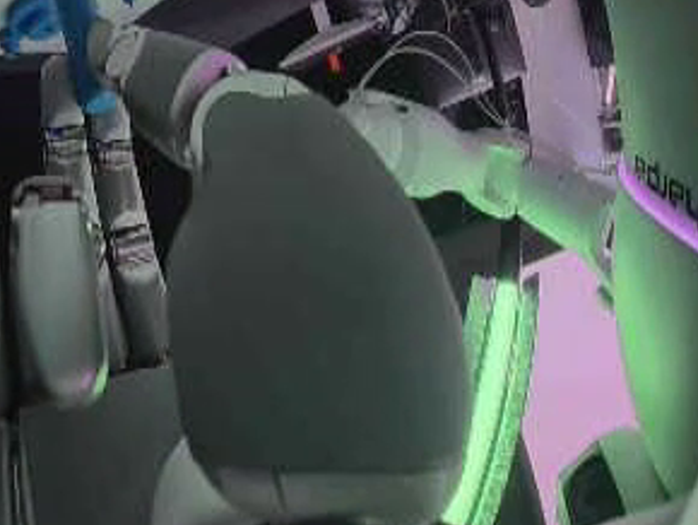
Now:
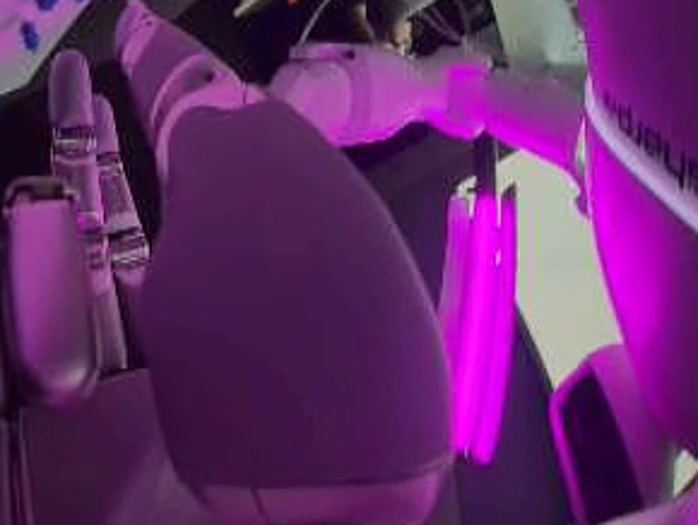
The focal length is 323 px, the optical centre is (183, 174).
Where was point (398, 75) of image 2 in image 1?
[443, 141]
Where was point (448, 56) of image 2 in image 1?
[490, 136]
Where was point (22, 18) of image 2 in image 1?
out of view
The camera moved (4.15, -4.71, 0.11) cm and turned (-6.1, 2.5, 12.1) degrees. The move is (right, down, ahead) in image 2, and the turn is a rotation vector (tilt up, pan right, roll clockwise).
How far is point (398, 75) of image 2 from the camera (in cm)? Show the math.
Same point in image 1: (443, 141)
Lens distortion: too large to triangulate
Estimated depth ≈ 37.1 cm
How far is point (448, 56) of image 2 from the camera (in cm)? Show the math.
Same point in image 1: (490, 136)
Lens distortion: too large to triangulate
Estimated depth ≈ 39.8 cm
